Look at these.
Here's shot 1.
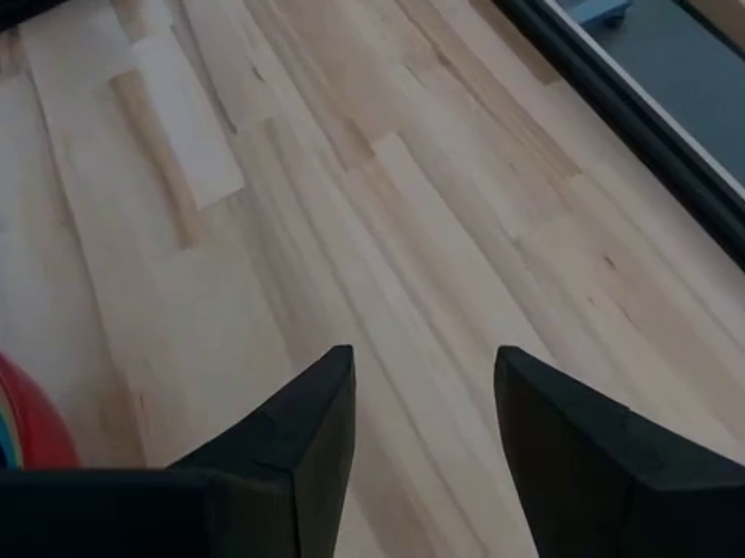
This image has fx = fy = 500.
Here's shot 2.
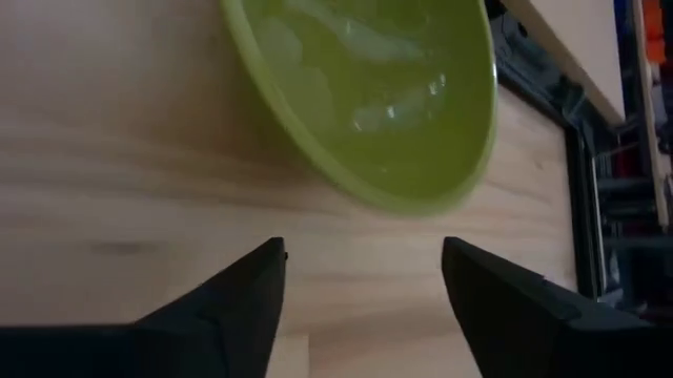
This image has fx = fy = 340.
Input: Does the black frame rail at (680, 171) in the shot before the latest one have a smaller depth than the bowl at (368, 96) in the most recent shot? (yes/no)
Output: No.
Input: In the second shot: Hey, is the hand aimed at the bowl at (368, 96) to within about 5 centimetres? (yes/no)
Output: Yes.
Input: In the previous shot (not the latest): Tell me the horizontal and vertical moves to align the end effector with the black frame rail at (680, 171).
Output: Right 19.6 centimetres / up 0.8 centimetres.
